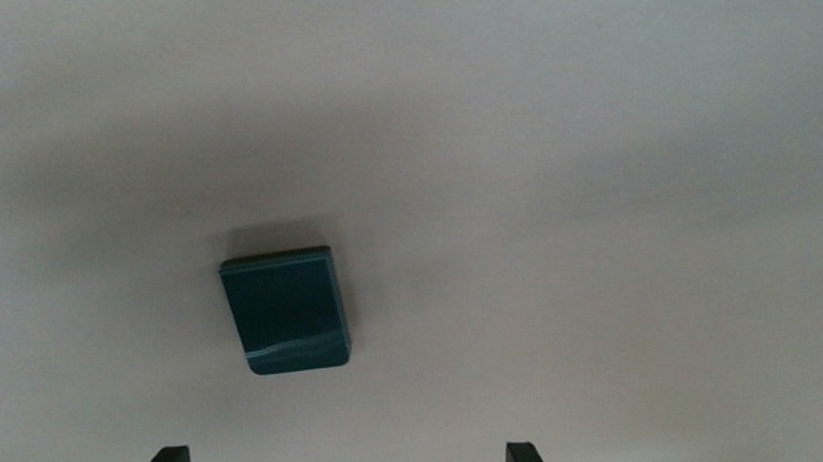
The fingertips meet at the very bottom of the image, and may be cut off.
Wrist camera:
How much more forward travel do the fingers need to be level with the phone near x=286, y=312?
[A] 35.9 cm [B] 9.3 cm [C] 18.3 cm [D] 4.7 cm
C
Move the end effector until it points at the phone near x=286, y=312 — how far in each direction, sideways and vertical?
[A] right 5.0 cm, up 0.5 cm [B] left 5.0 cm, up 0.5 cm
B
